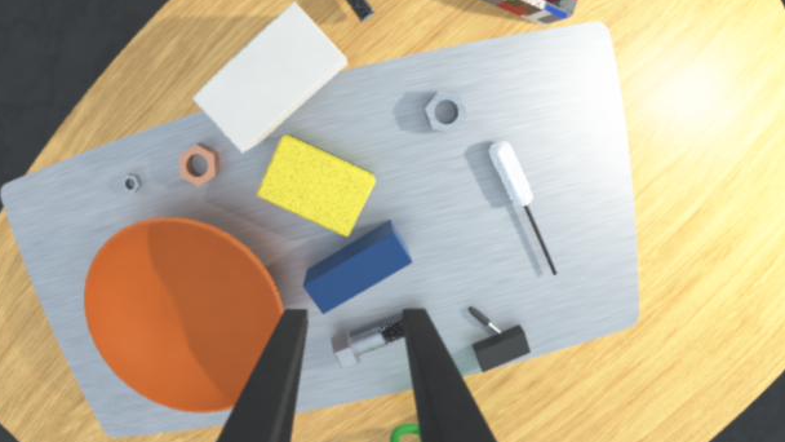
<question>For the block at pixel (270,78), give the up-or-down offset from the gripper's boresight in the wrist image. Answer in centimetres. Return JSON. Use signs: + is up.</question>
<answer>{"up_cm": 7.4}</answer>
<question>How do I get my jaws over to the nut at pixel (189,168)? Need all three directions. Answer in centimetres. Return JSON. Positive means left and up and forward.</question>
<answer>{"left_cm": 14.6, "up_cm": 0.1, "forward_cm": 29.9}</answer>
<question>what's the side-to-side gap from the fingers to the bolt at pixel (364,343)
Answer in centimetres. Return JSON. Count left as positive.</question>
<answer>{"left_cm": -0.8}</answer>
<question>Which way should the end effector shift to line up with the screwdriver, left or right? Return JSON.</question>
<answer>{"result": "right"}</answer>
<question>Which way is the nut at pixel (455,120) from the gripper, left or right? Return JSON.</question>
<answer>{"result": "right"}</answer>
